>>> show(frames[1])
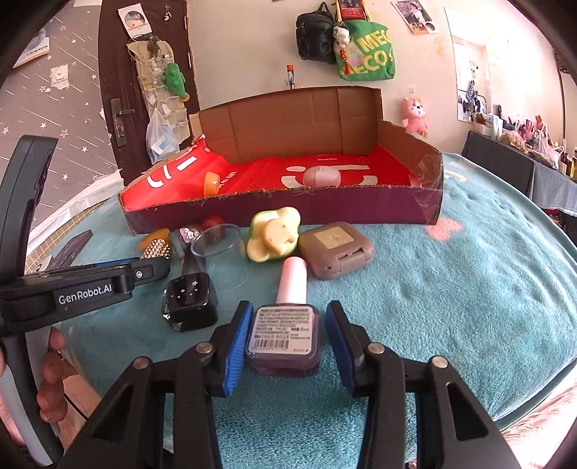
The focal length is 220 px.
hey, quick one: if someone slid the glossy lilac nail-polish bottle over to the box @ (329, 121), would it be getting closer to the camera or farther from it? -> Farther.
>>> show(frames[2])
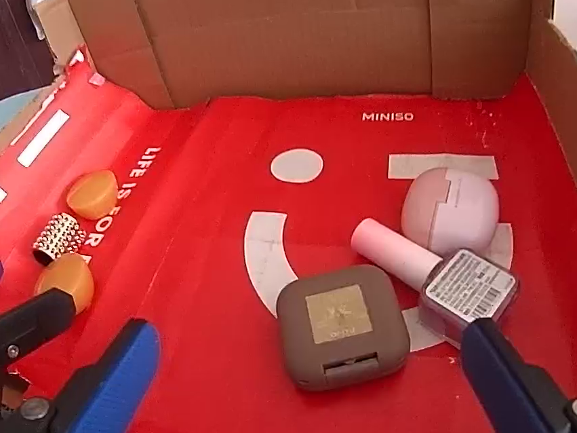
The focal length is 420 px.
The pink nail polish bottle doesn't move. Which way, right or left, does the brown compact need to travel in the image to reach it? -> Right.
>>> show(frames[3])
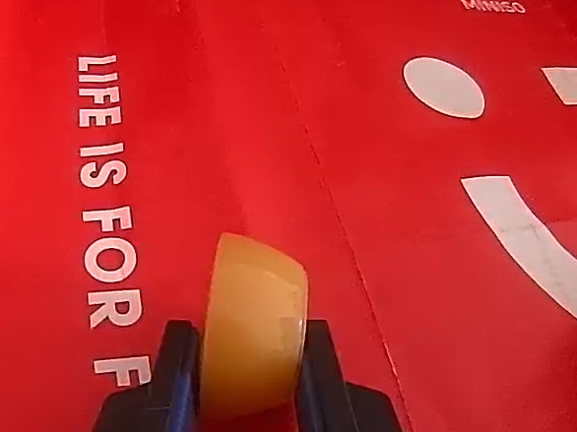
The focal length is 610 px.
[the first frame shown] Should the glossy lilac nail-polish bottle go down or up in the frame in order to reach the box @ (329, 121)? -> Up.
